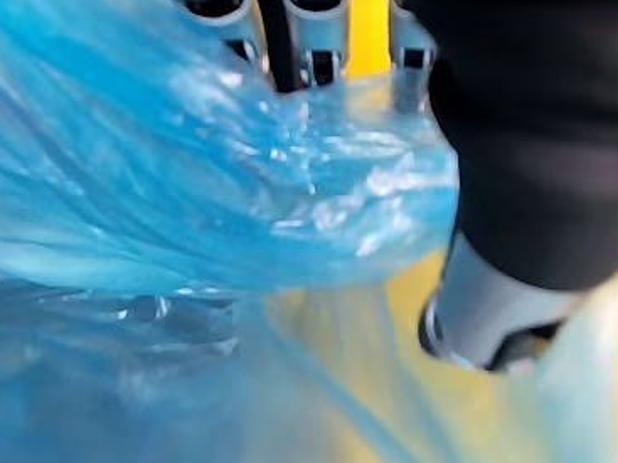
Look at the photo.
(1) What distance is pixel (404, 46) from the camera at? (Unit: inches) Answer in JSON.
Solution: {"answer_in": 5.0}
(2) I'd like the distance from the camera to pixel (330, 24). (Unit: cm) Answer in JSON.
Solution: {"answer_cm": 12.7}
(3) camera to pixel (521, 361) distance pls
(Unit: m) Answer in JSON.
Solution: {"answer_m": 0.098}
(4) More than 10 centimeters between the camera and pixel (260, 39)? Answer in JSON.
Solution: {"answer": true}
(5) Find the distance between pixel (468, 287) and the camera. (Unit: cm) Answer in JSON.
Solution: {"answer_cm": 8.3}
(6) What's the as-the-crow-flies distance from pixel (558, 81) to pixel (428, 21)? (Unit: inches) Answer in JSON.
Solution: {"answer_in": 0.7}
